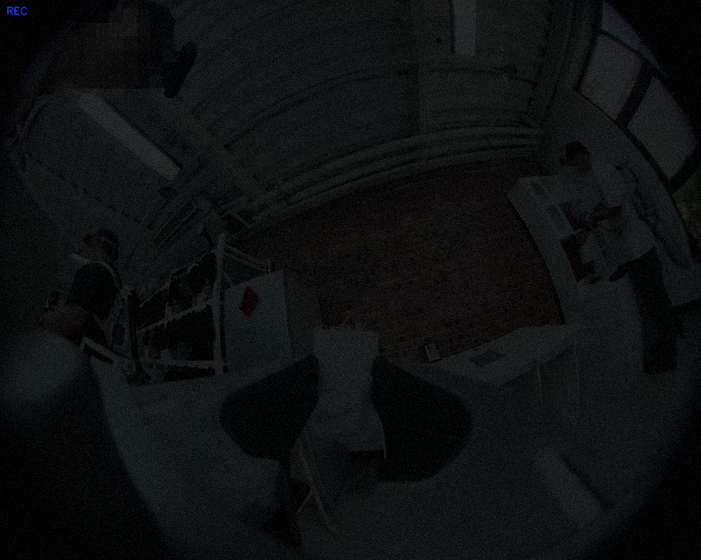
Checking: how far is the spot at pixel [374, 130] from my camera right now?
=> Around 1.32 meters
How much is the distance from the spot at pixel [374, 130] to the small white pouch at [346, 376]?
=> Around 2.01 meters
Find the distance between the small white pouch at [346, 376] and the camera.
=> Around 0.09 meters
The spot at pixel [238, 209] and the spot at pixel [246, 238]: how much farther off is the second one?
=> Around 0.42 meters
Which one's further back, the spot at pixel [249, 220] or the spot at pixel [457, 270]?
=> The spot at pixel [249, 220]
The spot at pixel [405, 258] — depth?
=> Around 1.35 meters
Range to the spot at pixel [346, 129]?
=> Around 1.27 meters
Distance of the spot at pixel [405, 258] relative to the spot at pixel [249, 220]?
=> Around 1.78 meters
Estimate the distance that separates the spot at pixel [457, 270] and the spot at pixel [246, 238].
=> Around 2.39 meters
